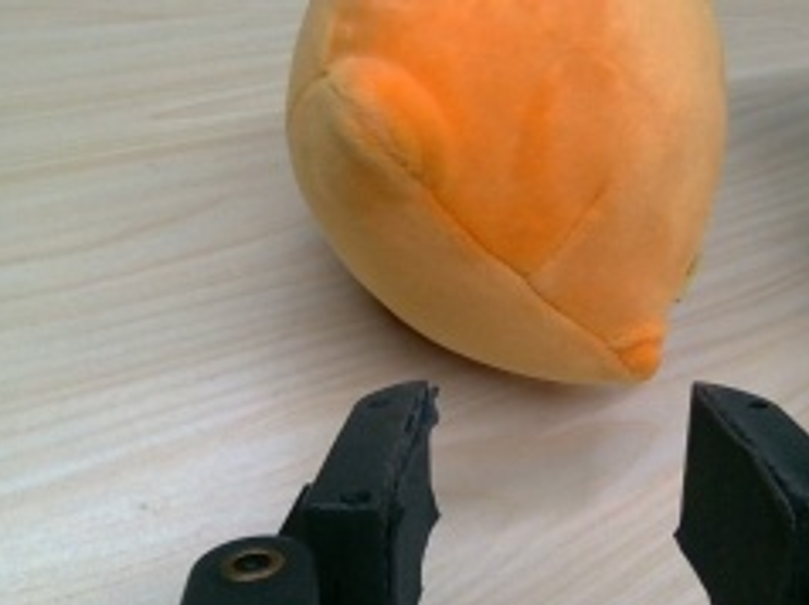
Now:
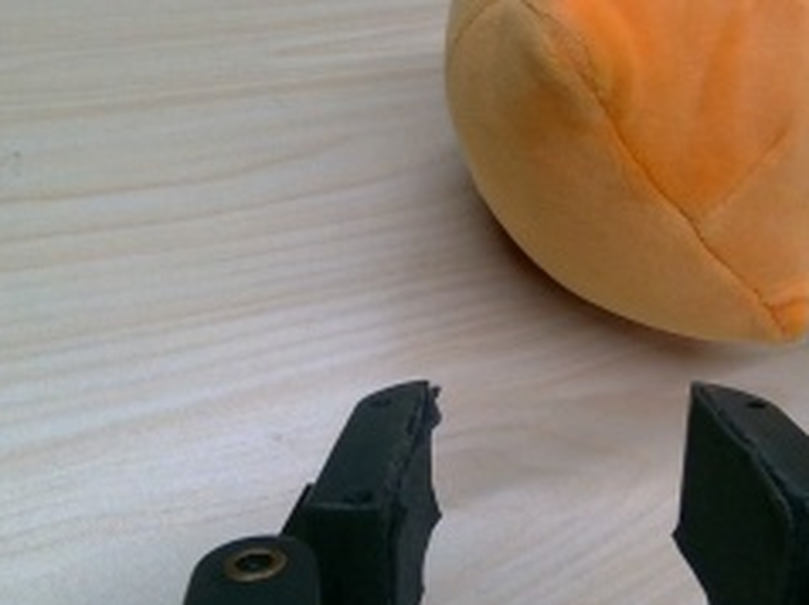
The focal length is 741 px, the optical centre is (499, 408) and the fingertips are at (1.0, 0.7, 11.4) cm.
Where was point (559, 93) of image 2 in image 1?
[370, 169]
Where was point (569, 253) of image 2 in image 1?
[420, 309]
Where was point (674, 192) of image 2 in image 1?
[502, 250]
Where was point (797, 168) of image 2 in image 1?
[621, 221]
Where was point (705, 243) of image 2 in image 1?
[541, 295]
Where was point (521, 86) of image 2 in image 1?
[337, 163]
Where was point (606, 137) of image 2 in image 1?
[426, 205]
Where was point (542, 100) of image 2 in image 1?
[357, 175]
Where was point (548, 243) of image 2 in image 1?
[401, 300]
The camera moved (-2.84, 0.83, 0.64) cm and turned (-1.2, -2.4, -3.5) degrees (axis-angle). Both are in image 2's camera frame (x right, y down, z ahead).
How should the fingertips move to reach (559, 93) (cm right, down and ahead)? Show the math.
In image 1: (370, 169)
Lens distortion: small
Corrected for the turn = (370, 169) rotated by (1.2, 2.4, 3.5) degrees = (416, 147)
Disparity in x = 416 − 559 = -143 px
Pixels from centre = 416 − 499 = -83 px
Depth = (focal length × move right − pixels from centre × move ahead) ÷ disparity = (741 × (-2.84) − (-83) × 0.64) ÷ (-143) = (-2104.44 − (-53.12)) ÷ (-143) = -2051.32 ÷ (-143) = 14.3 cm
Right of the camera = (x − centre x) × depth ÷ focal length = (559 − 499) × 14.3 ÷ 741 = 1.2 cm
Down from the camera = (y − centre y) × depth ÷ focal length = (93 − 408) × 14.3 ÷ 741 = -6.1 cm
From the fingertips = (right, down, depth) − fingertips = (1.2, -6.1, 14.3) − (1.0, 0.7, 11.4) = (0.2, -6.8, 2.9) cm
Would closing now pinch that exact spot? no
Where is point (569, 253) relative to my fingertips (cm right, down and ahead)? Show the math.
In image 1: (420, 309)
Lens distortion: small
Corrected for the turn = (420, 309) rotated by (1.2, 2.4, 3.5) degrees = (458, 290)
Disparity in x = 458 − 569 = -111 px
Pixels from centre = 458 − 499 = -41 px
Depth = (focal length × move right − pixels from centre × move ahead) ÷ disparity = (741 × (-2.84) − (-41) × 0.64) ÷ (-111) = (-2104.44 − (-26.24)) ÷ (-111) = -2078.2 ÷ (-111) = 18.7 cm
Right of the camera = (x − centre x) × depth ÷ focal length = (569 − 499) × 18.7 ÷ 741 = 1.8 cm
Down from the camera = (y − centre y) × depth ÷ focal length = (253 − 408) × 18.7 ÷ 741 = -3.9 cm
From the fingertips = (right, down, depth) − fingertips = (1.8, -3.9, 18.7) − (1.0, 0.7, 11.4) = (0.8, -4.6, 7.3) cm
Would closing now pinch that exact spot? no
